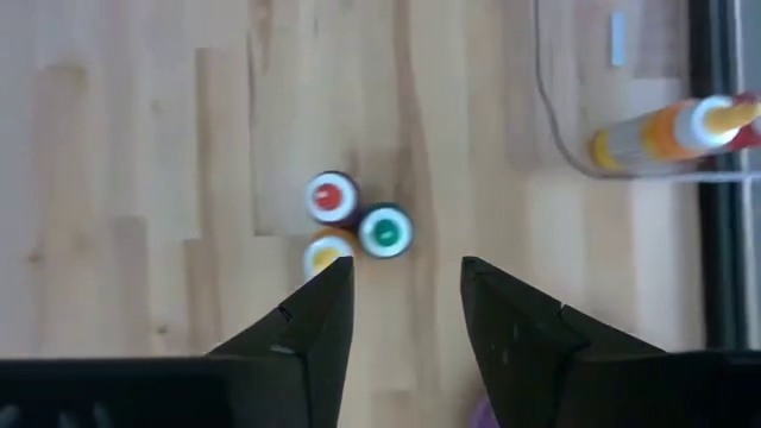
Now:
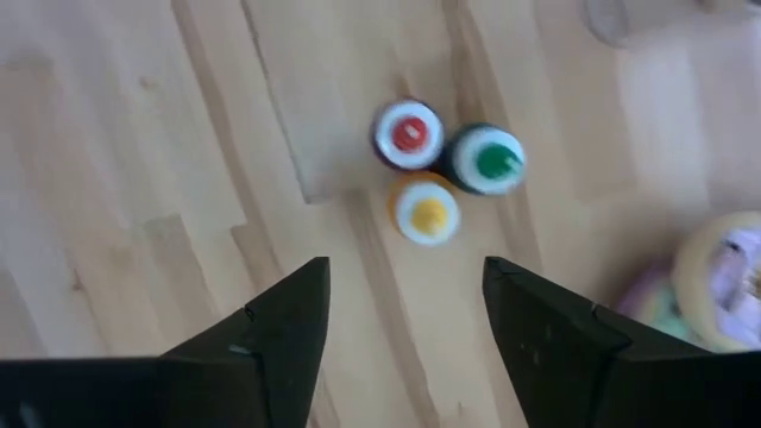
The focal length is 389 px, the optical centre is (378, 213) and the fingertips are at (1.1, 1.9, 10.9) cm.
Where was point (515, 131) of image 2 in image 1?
[436, 219]
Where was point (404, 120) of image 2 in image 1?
[327, 185]
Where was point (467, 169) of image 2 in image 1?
[366, 233]
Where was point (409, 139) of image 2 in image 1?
[326, 200]
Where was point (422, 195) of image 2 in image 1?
[328, 245]
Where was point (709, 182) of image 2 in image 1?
[586, 292]
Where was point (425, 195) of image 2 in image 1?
[330, 245]
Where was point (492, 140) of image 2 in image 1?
[389, 217]
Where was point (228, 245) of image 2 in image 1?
[178, 255]
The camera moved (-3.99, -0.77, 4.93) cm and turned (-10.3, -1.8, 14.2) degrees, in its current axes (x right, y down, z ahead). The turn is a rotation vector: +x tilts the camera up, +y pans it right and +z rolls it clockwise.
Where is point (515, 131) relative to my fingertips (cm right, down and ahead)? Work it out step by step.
In image 1: (436, 219)
Lens distortion: small
Without the rotation = (436, 219) rotated by (10.3, 1.8, -14.2) degrees = (440, 133)
Disparity in x = 440 − 515 = -75 px
Pixels from centre = 440 − 378 = 62 px
Depth = (focal length × move right − pixels from centre × move ahead) / disparity = (389 × (-3.99) − 62 × 4.93) / (-75) = (-1552.11 − 305.66) / (-75) = -1857.77 / (-75) = 24.8 cm
Right of the camera = (x − centre x) × depth / focal length = (515 − 378) × 24.8 / 389 = 8.7 cm
Down from the camera = (y − centre y) × depth / focal length = (131 − 213) × 24.8 / 389 = -5.2 cm
From the fingertips = (right, down, depth) − fingertips = (8.7, -5.2, 24.8) − (1.1, 1.9, 10.9) = (7.6, -7.1, 13.9) cm
Between the fingers? no
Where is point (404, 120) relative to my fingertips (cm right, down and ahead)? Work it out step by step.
In image 1: (327, 185)
Lens distortion: small
Without the rotation = (327, 185) rotated by (10.3, 1.8, -14.2) degrees = (324, 126)
Disparity in x = 324 − 404 = -80 px
Pixels from centre = 324 − 378 = -54 px
Depth = (focal length × move right − pixels from centre × move ahead) / disparity = (389 × (-3.99) − (-54) × 4.93) / (-80) = (-1552.11 − (-266.22)) / (-80) = -1285.89 / (-80) = 16.1 cm
Right of the camera = (x − centre x) × depth / focal length = (404 − 378) × 16.1 / 389 = 1.1 cm
Down from the camera = (y − centre y) × depth / focal length = (120 − 213) × 16.1 / 389 = -3.8 cm
From the fingertips = (right, down, depth) − fingertips = (1.1, -3.8, 16.1) − (1.1, 1.9, 10.9) = (0.0, -5.7, 5.2) cm
Between the fingers? no
